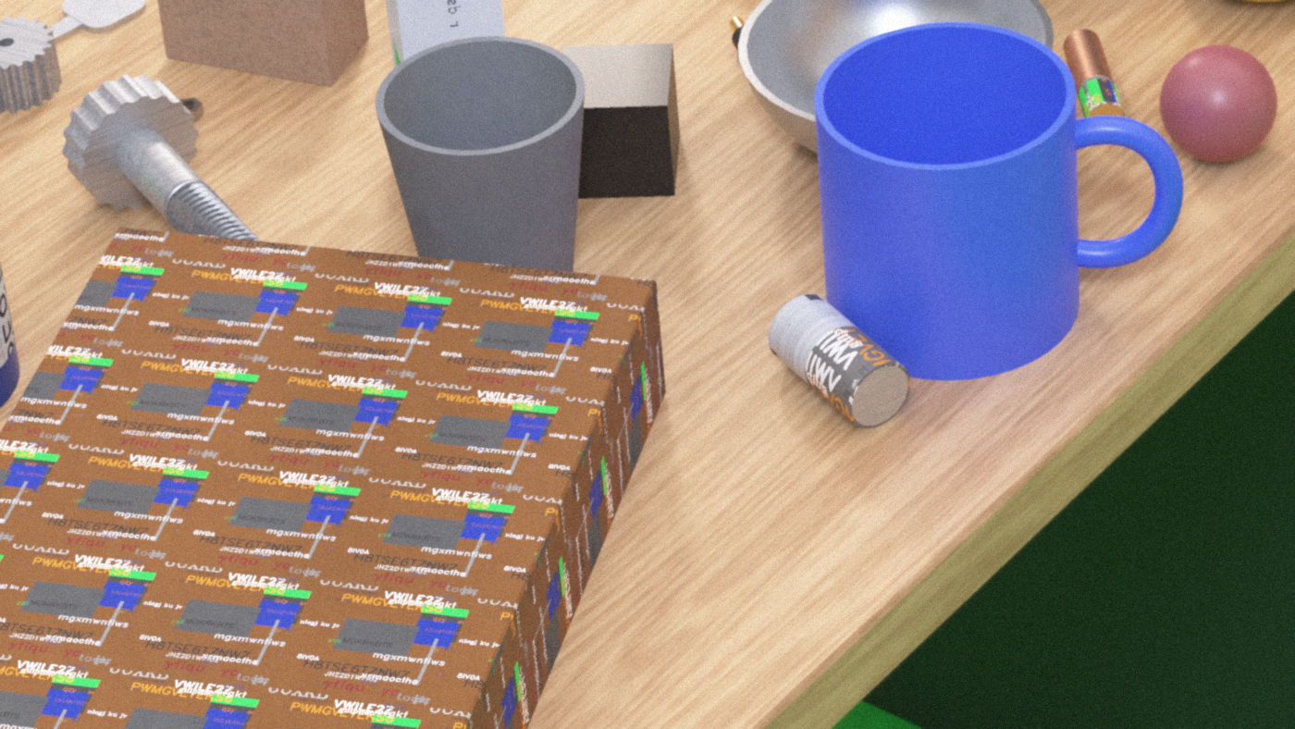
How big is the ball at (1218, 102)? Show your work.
Actual size: about 4.2 cm
Endpoints: (1218, 44), (1218, 161)
Apparent size = 161 - 44 = 117 px
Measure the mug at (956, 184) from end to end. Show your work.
Actual size: about 11.9 cm
Endpoints: (827, 69), (1079, 295)
Apparent size = sqrt((1079 - 827)^2 + (295 - 69)^2) = 338 px
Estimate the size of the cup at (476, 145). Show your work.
Actual size: about 8.4 cm
Endpoints: (469, 261), (483, 36)
Apparent size = sqrt((483 - 469)^2 + (261 - 36)^2) = 225 px
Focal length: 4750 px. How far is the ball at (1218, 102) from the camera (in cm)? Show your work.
Distance from the camera = focal length * actual size / apparent size = 4750 * 4.2 / 117 = 170.5 cm
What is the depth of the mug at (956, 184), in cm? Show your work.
Distance from the camera = focal length * actual size / apparent size = 4750 * 11.9 / 338 = 167.2 cm
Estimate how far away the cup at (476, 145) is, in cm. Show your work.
Distance from the camera = focal length * actual size / apparent size = 4750 * 8.4 / 225 = 177.3 cm
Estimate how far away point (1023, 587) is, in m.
2.404
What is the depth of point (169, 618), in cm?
150.1
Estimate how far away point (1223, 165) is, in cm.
174.1
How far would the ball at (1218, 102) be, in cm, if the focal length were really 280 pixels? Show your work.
Distance from the camera = focal length * actual size / apparent size = 280 * 4.2 / 117 = 10.1 cm
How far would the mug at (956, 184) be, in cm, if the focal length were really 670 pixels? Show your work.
Distance from the camera = focal length * actual size / apparent size = 670 * 11.9 / 338 = 23.6 cm
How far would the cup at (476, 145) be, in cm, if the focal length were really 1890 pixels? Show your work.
Distance from the camera = focal length * actual size / apparent size = 1890 * 8.4 / 225 = 70.6 cm
